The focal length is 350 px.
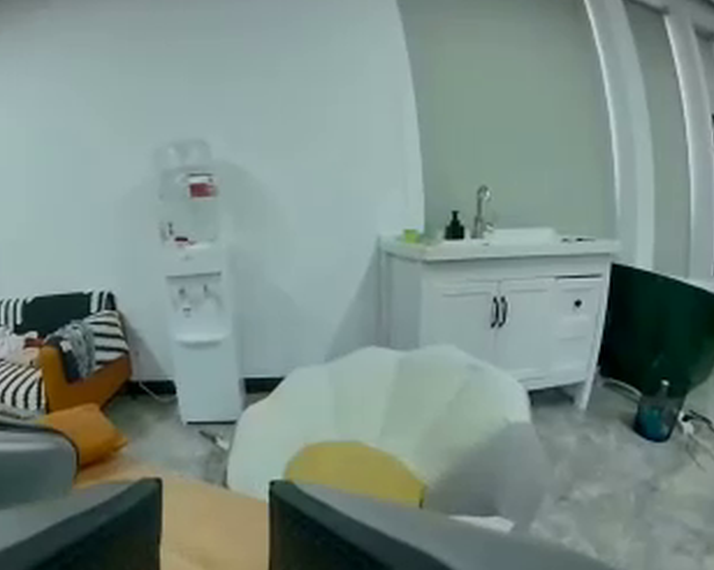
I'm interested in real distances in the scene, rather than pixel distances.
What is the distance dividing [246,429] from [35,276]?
5.001ft

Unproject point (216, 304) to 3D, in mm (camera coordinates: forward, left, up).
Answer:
(1361, 565, -79)

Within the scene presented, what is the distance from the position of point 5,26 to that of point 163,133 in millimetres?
1283

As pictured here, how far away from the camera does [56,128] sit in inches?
50.48

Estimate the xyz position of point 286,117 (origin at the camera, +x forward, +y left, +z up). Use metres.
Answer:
(1.598, 0.290, 0.807)

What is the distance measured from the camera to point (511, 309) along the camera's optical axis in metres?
1.490

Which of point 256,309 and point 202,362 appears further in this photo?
point 256,309

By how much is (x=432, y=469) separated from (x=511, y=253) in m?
0.854

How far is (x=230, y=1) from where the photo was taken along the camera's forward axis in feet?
4.696

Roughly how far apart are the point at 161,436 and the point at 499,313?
1523 mm

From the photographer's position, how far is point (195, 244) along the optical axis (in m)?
1.348

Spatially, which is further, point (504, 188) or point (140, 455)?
point (504, 188)

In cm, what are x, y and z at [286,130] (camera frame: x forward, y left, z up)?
(160.7, 29.6, 73.9)

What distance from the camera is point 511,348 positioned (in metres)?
1.524

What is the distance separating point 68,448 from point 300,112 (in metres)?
1.773

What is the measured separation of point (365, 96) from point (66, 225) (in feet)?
5.484

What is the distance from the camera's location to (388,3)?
5.360ft

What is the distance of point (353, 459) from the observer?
1011 millimetres

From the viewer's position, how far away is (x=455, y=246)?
4.487ft

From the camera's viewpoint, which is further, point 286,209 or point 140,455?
point 286,209

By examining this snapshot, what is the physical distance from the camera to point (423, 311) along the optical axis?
4.598 feet
